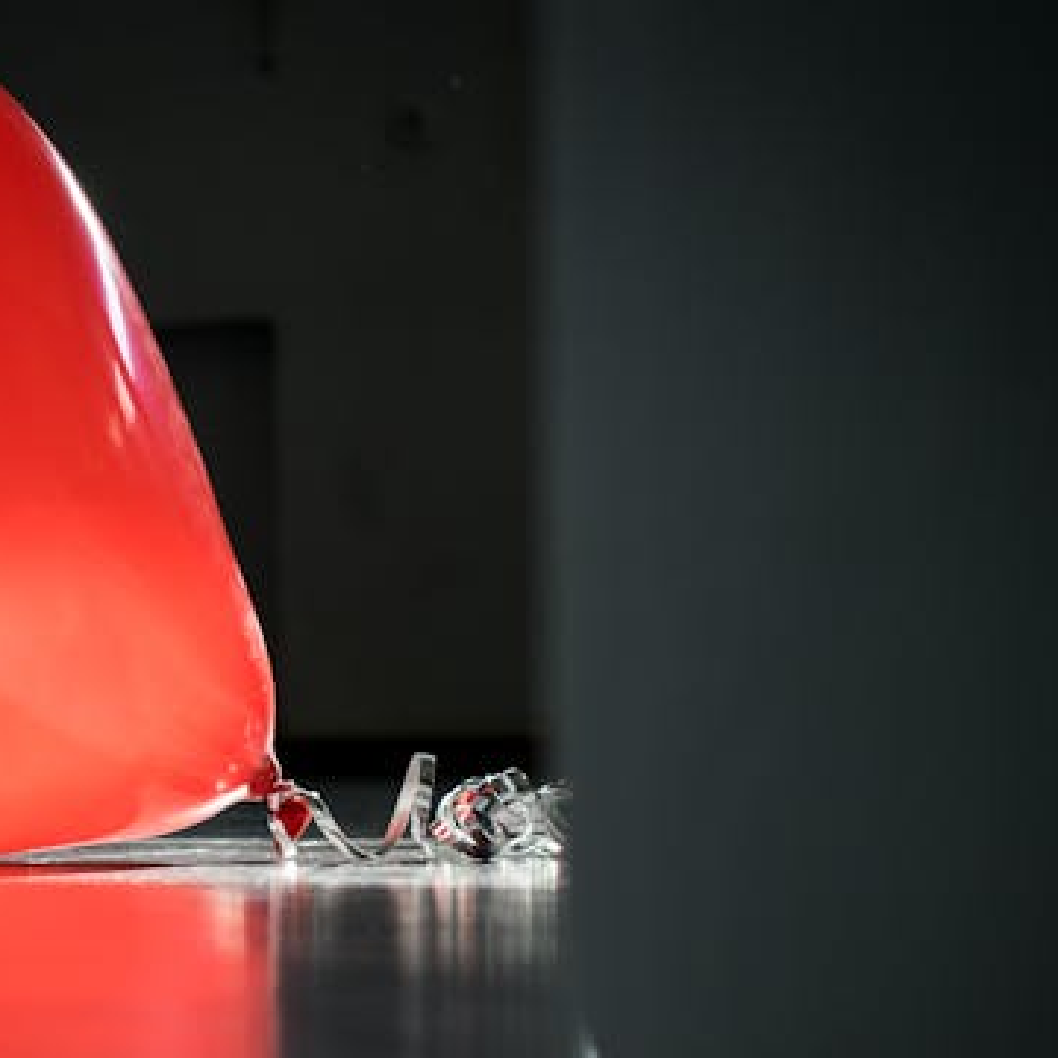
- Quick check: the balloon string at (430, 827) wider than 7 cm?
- No
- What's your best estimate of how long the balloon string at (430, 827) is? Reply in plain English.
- It comes to about 10 cm.
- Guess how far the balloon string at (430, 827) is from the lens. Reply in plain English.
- I'd say 113 cm.
